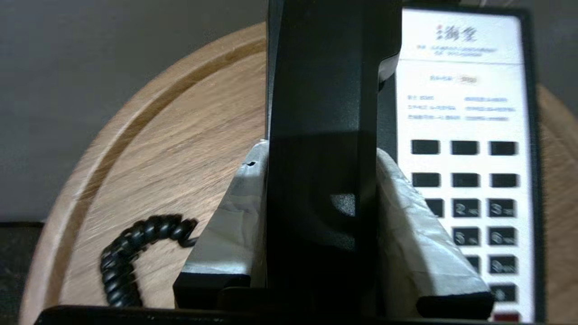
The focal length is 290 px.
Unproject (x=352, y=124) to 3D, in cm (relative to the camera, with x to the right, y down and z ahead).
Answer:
(1.9, -1.3, 8.9)

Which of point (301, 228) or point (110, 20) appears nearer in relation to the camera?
point (301, 228)

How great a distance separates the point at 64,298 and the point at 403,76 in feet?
0.78

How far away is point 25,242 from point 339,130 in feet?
2.40

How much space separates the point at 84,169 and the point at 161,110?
6.0cm

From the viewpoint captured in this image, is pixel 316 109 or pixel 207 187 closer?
pixel 316 109

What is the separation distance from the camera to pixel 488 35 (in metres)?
0.17

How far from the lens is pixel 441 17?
168 mm

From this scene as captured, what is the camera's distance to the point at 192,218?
0.616 feet

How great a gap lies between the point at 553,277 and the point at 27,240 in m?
0.80

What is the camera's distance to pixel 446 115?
16.6cm

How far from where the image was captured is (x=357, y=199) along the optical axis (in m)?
0.09

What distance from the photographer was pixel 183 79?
0.20m

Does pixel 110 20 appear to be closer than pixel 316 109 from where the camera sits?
No

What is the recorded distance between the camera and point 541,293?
169mm

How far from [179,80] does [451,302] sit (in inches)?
7.77

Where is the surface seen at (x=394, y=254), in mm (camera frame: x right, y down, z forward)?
(27, 22, 75)

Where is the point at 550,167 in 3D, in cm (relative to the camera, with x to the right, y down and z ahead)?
(19.6, 0.0, 21.8)

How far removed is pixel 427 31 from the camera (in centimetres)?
16.7

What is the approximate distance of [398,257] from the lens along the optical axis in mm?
73

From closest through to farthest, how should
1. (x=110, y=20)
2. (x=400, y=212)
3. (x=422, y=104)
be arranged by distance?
1. (x=400, y=212)
2. (x=422, y=104)
3. (x=110, y=20)

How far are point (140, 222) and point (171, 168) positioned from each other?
3.8 centimetres

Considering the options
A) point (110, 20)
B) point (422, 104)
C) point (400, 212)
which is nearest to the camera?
point (400, 212)
